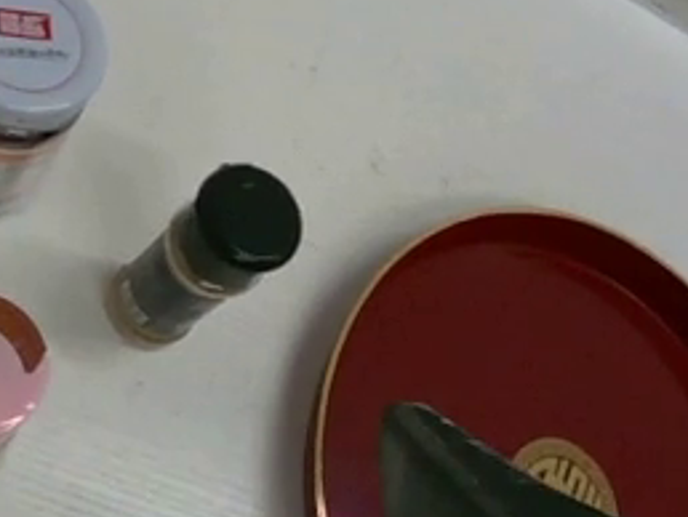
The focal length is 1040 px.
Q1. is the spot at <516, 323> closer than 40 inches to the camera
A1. Yes

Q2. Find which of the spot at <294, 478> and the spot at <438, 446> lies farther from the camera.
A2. The farther one is the spot at <294, 478>.

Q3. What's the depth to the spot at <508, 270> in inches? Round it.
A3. It's about 22 inches away.

